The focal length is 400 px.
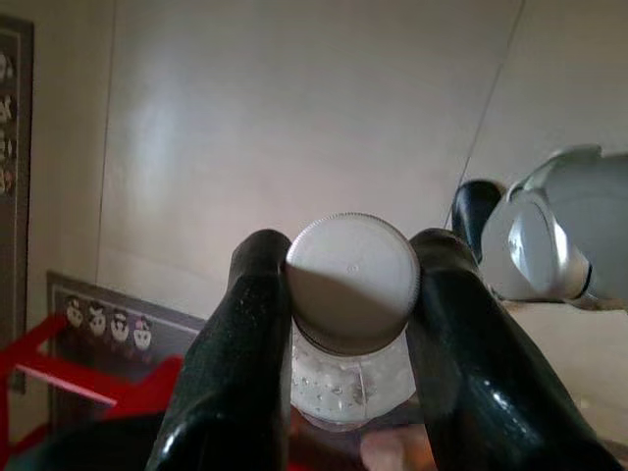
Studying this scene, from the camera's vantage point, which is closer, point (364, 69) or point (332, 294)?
point (332, 294)

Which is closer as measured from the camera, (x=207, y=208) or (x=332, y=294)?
(x=332, y=294)

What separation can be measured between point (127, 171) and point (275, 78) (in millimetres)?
326

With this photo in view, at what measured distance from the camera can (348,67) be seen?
587 mm

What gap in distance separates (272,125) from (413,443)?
56.5 centimetres

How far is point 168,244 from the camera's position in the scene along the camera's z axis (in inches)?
28.91

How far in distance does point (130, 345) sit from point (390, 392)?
0.819m

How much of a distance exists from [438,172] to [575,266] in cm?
40.3

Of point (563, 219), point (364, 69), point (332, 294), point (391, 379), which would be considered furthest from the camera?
point (364, 69)

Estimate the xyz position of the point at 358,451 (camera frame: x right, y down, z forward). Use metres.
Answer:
(0.080, 0.419, 0.753)

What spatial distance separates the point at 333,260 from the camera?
79 millimetres

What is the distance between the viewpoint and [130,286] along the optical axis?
77.7 cm

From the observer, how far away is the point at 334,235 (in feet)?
0.263

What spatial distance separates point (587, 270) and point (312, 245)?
0.624 ft

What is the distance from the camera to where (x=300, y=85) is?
60.9 cm

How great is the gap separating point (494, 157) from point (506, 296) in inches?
13.71

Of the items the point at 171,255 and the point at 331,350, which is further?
the point at 171,255

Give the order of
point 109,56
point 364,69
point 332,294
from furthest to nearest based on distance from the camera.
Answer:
1. point 109,56
2. point 364,69
3. point 332,294

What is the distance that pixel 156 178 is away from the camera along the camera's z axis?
708mm

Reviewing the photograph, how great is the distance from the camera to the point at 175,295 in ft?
2.489

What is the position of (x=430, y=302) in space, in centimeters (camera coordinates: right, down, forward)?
(2.0, 1.3, 7.1)

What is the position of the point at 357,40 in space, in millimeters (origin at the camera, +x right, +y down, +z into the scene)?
(59, -279, 576)

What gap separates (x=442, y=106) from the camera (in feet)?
1.881
